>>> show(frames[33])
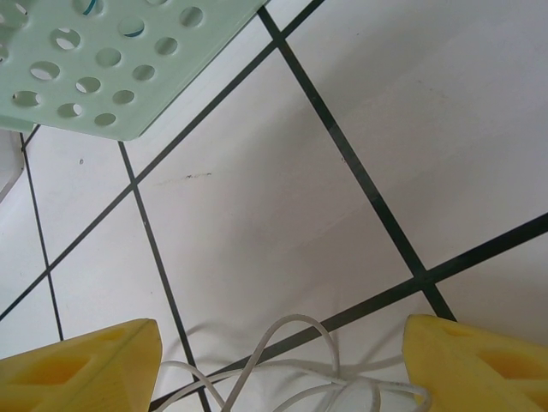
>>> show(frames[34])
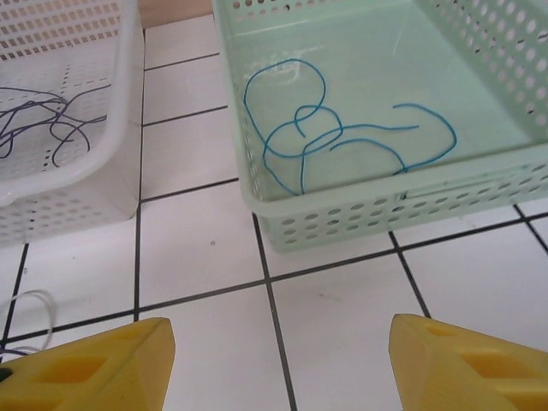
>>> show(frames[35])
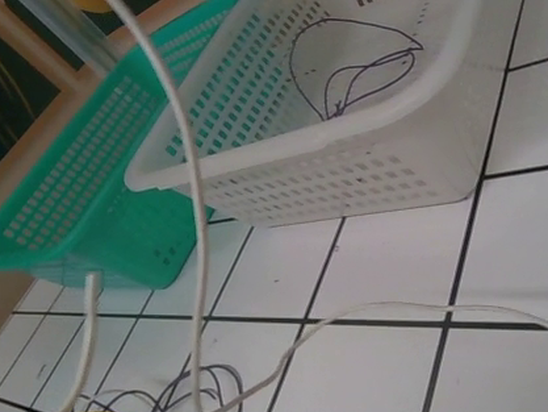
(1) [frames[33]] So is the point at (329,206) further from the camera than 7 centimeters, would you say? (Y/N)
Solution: Y
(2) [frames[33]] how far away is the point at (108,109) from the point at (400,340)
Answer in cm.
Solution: About 14.2 centimeters apart.
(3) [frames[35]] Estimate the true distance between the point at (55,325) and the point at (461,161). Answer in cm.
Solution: Best guess: 47.4 centimeters.
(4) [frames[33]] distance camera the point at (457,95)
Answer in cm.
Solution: The depth is 9.4 centimeters.
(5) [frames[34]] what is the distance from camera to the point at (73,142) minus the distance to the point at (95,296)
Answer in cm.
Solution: The point at (73,142) is farther by 9.0 centimeters.
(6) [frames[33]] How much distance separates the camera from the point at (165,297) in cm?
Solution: I'd estimate 15.4 centimeters.
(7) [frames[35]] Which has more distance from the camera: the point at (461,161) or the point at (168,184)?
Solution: The point at (168,184) is the farther one.
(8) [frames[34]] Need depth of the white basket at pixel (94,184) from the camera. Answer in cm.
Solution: I'd estimate 22.2 centimeters.
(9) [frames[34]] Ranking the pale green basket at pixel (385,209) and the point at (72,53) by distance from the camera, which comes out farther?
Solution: The point at (72,53) is further away.
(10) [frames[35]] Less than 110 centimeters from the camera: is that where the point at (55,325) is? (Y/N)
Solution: Y
